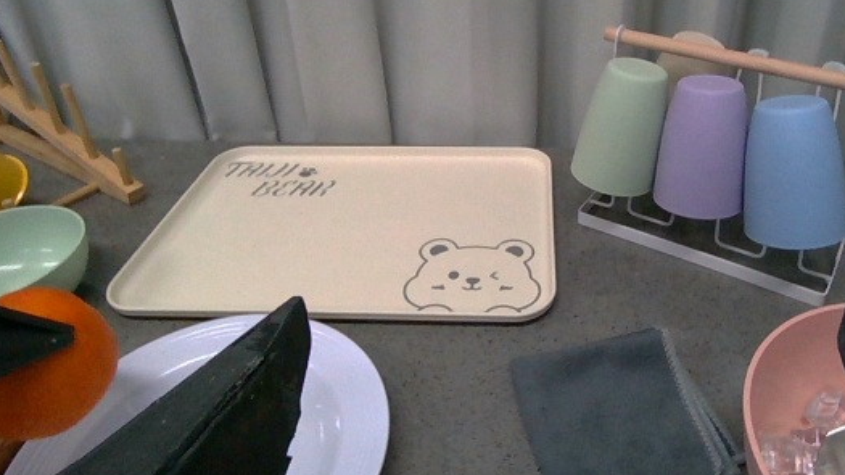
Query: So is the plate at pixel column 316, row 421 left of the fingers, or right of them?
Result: left
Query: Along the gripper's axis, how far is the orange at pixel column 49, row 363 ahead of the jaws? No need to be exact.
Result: 15 cm
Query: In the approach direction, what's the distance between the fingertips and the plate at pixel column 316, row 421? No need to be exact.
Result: 21 cm
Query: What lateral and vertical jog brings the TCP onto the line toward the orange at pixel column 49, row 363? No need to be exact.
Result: left by 24 cm; down by 18 cm
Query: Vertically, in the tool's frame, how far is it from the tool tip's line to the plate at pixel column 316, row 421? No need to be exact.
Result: down by 29 cm
